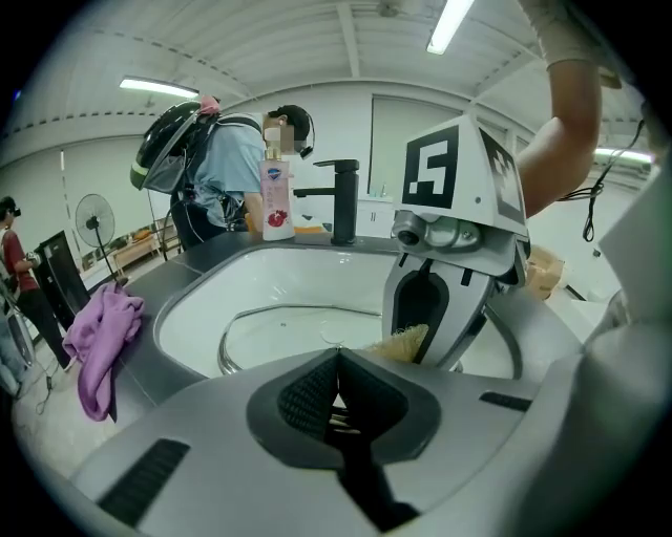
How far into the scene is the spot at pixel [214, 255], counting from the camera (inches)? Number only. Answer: 11.6
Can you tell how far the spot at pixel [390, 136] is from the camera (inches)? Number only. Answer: 83.0
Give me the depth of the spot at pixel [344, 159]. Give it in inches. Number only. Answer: 11.4
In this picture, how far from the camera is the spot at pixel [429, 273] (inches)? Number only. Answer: 5.1
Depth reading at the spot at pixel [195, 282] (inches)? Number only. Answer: 8.1
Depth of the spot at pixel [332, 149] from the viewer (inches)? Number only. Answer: 89.8
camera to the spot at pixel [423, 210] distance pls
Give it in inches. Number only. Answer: 4.6
